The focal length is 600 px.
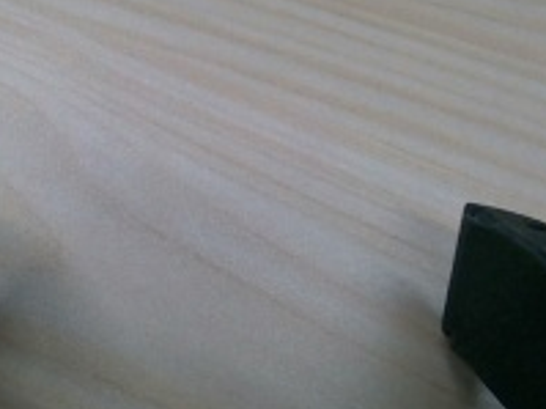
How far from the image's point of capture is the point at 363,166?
0.123 meters

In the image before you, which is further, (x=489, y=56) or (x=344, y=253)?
(x=489, y=56)

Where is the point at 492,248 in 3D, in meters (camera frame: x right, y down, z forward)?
(0.028, 0.006, 0.085)

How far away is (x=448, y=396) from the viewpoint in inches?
4.10

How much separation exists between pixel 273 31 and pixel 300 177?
3.8cm

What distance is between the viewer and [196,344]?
0.328 feet

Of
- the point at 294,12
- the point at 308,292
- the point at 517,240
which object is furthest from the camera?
the point at 294,12

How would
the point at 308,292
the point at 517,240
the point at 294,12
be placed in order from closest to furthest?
the point at 517,240 → the point at 308,292 → the point at 294,12

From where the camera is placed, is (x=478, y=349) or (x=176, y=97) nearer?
(x=478, y=349)

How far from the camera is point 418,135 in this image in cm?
12.8

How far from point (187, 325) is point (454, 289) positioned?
0.137 feet

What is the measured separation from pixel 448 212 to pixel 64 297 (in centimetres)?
7.3

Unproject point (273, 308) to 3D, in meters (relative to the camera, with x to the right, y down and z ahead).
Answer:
(-0.001, 0.018, 0.105)

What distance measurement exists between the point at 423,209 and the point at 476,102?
3.0cm

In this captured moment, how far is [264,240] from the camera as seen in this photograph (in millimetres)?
111

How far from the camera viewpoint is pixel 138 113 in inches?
4.71

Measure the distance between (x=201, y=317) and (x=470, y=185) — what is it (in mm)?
59

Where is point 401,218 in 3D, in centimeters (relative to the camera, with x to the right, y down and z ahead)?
(2.3, 0.2, 11.8)

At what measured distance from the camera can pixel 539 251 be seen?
3.11 inches

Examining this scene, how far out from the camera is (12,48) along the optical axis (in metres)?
0.122

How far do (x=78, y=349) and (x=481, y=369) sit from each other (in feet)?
0.198

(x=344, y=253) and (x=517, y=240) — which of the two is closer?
(x=517, y=240)

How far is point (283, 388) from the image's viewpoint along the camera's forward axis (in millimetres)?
100
